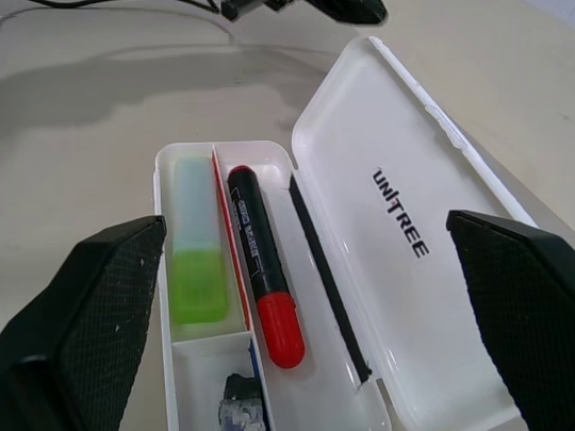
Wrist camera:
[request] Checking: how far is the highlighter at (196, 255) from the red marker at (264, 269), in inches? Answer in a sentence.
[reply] The highlighter at (196, 255) and the red marker at (264, 269) are 1.5 in apart.
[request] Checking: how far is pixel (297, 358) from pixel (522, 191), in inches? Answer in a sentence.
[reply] Pixel (297, 358) and pixel (522, 191) are 9.5 in apart.
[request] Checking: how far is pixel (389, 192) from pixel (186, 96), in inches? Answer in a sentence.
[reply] Pixel (389, 192) and pixel (186, 96) are 8.3 in apart.
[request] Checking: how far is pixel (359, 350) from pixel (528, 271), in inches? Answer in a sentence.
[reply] Pixel (359, 350) and pixel (528, 271) are 5.8 in apart.
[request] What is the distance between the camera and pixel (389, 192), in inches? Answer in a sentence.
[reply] In this image, the depth of pixel (389, 192) is roughly 8.4 in.
